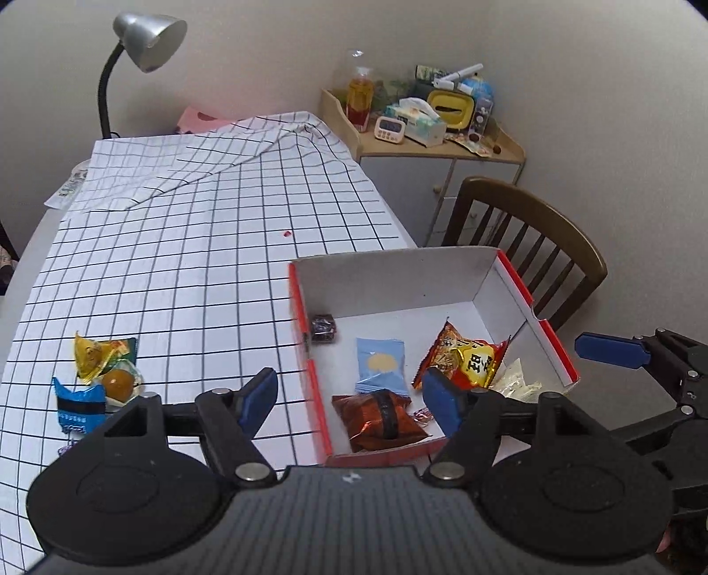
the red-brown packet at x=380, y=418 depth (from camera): 11 inches
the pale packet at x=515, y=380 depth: 14 inches
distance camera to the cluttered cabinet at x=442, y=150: 33 inches
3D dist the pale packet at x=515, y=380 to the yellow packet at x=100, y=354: 20 inches
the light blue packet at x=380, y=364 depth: 15 inches
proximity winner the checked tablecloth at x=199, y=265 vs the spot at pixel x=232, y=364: the spot at pixel x=232, y=364
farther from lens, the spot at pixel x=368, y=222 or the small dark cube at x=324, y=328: the spot at pixel x=368, y=222
